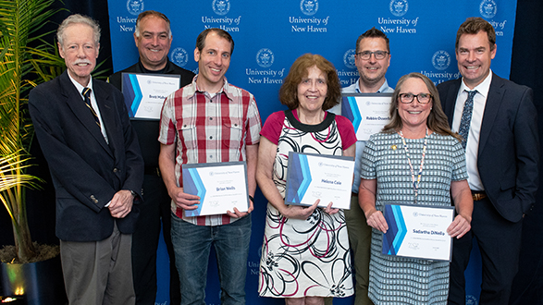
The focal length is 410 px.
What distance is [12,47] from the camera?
268 centimetres

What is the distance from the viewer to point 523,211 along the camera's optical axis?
7.26ft

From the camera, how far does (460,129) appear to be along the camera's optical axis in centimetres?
232

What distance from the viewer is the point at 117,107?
2187mm

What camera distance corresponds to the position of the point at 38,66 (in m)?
2.93

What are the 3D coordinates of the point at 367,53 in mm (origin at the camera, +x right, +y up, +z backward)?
(563, 579, -2392)

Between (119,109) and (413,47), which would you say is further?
(413,47)

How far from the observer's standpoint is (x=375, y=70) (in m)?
2.40

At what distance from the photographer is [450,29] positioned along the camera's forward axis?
2713 mm

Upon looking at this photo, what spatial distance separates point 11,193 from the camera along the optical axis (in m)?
2.91

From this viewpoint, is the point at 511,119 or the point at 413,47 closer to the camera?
the point at 511,119

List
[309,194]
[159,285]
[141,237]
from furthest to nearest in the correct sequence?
[159,285] > [141,237] > [309,194]

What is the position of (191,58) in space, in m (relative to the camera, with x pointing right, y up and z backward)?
(-0.56, 0.65, -2.91)

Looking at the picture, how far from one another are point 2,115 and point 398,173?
8.38ft

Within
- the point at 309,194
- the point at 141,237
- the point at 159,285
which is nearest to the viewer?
the point at 309,194

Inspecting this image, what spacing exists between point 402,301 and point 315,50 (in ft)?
5.55

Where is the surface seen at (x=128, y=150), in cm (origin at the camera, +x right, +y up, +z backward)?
(-76, 1, -221)

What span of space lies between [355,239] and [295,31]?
1438mm

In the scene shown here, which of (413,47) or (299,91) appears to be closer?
(299,91)

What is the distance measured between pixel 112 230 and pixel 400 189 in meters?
1.45

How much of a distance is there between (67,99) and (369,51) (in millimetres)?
1621

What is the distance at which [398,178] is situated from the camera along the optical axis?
1.98 metres

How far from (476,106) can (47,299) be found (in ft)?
10.5
